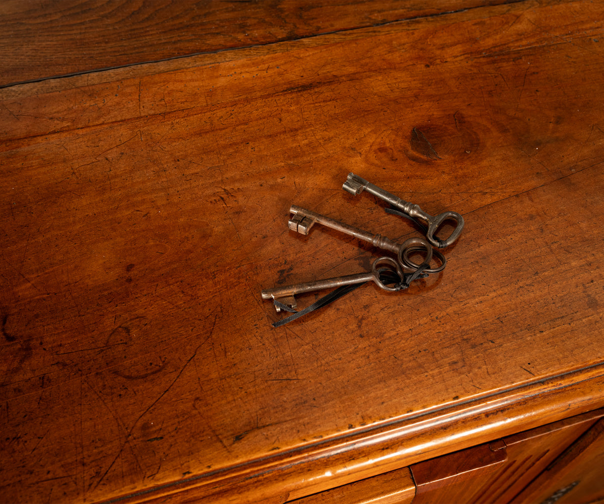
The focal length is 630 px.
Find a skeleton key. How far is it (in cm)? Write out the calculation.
Location: (375, 240)
Endpoints: (289, 211), (446, 262)
Apparent span = sqrt((446 - 289)**2 + (262 - 211)**2) = 165 px
Real span ~ 9.2 cm
Depth = focal length * real span / apparent span = 630 * 9.2 / 165 = 35.1 cm
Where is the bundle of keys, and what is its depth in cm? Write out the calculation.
Location: (381, 266)
Endpoints: (261, 293), (461, 217)
Apparent span = sqrt((461 - 261)**2 + (293 - 217)**2) = 214 px
Real span ~ 11.7 cm
Depth = focal length * real span / apparent span = 630 * 11.7 / 214 = 34.4 cm
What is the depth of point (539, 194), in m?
0.375
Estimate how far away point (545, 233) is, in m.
0.360
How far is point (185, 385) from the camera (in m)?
0.318
